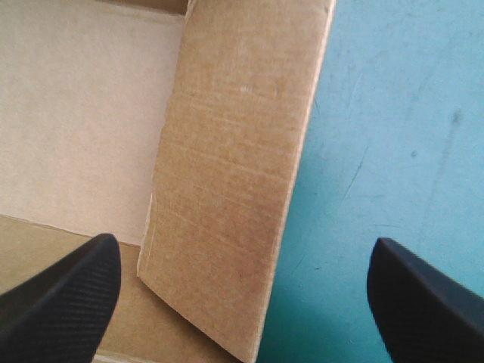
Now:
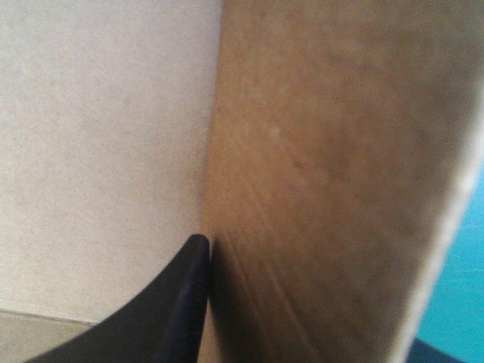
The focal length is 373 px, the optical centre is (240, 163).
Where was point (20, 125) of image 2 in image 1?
[137, 119]
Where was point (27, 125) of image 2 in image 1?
[140, 119]
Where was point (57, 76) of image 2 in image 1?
[162, 95]
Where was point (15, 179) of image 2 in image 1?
[126, 148]
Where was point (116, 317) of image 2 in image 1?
on the gripper
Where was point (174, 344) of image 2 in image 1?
on the gripper
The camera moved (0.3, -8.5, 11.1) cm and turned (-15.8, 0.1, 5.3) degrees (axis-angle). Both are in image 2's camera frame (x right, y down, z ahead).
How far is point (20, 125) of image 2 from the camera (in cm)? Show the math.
Same point in image 1: (137, 119)
Lens distortion: small
With the camera's turn undone = (137, 119) rotated by (15.8, -0.1, -5.3) degrees = (120, 19)
Shift in y = 19 − 125 = -106 px
Pixels from centre = 19 − 163 = -144 px
Depth = (focal length × move down − pixels from centre × move ahead) / shift = (373 × (-8.5) − (-144) × 11.1) / (-106) = (-3170.5 − (-1598.4)) / (-106) = -1572.1 / (-106) = 14.8 cm
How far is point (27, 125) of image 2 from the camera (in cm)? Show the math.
Same point in image 1: (140, 119)
Lens distortion: small
With the camera's turn undone = (140, 119) rotated by (15.8, -0.1, -5.3) degrees = (123, 19)
Shift in y = 19 − 125 = -106 px
Pixels from centre = 19 − 163 = -144 px
Depth = (focal length × move down − pixels from centre × move ahead) / shift = (373 × (-8.5) − (-144) × 11.1) / (-106) = (-3170.5 − (-1598.4)) / (-106) = -1572.1 / (-106) = 14.8 cm
